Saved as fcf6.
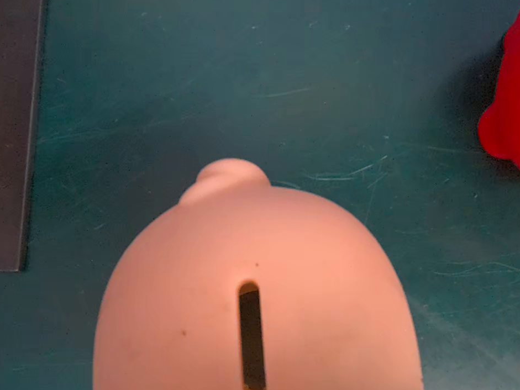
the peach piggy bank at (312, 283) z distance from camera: 88 mm
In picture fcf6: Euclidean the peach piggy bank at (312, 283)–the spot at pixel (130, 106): 147 mm
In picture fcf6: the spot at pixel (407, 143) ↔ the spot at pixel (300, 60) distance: 68 mm
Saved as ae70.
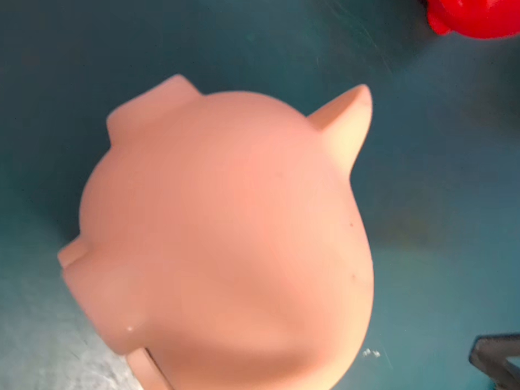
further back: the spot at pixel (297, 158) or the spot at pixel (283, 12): the spot at pixel (283, 12)
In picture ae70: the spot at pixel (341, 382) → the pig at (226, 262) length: 190 mm
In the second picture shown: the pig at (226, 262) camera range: 99 mm
